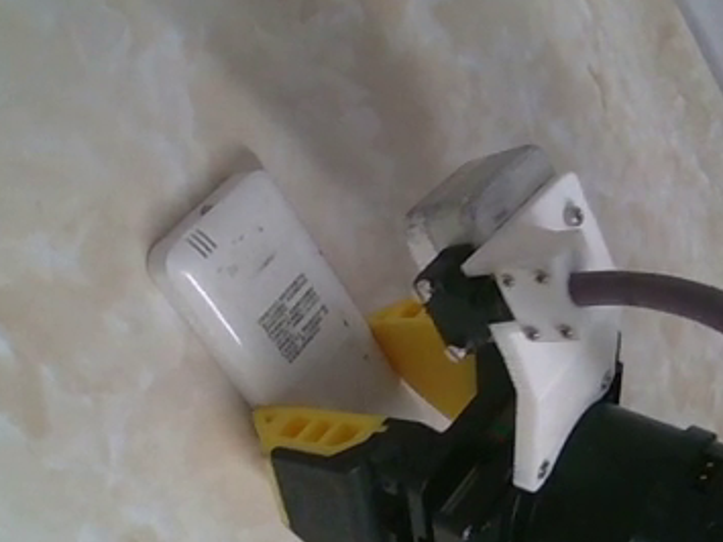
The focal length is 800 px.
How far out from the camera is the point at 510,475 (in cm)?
21.7

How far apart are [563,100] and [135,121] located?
25.7cm

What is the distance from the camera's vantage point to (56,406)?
0.233 m

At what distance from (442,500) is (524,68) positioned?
26.2 cm

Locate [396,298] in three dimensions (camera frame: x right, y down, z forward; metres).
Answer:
(0.014, 0.012, 0.338)

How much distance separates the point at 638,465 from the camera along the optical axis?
21.3 cm

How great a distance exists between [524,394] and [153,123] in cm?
14.6

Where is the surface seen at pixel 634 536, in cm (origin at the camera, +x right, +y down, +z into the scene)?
(7.1, 6.9, 20.5)

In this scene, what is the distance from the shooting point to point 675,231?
1.722 ft

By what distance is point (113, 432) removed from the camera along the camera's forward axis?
0.245 m

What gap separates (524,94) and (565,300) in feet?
0.802

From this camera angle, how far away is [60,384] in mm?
234

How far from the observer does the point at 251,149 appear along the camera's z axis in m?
0.289

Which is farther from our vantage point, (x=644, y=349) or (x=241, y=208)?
(x=644, y=349)

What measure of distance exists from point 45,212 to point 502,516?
6.18 inches

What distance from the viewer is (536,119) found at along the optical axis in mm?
418

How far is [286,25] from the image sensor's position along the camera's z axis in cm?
30.3

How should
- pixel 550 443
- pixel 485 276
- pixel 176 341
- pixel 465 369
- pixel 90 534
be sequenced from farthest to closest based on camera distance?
pixel 465 369
pixel 176 341
pixel 90 534
pixel 550 443
pixel 485 276

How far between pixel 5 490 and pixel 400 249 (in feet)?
0.599

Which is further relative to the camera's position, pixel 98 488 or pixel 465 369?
pixel 465 369

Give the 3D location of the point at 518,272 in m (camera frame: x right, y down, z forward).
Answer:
(0.036, 0.000, 0.189)

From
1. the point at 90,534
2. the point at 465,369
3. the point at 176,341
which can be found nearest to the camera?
the point at 90,534
